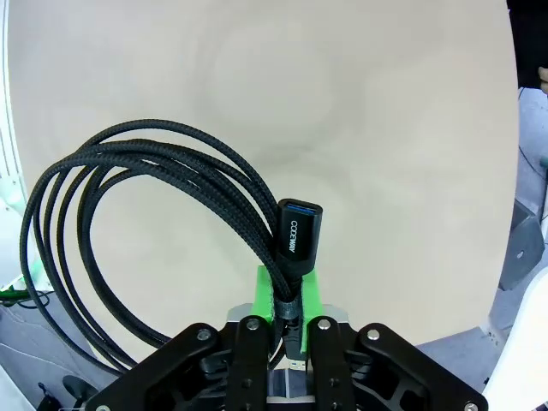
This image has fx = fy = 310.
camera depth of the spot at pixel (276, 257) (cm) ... 13
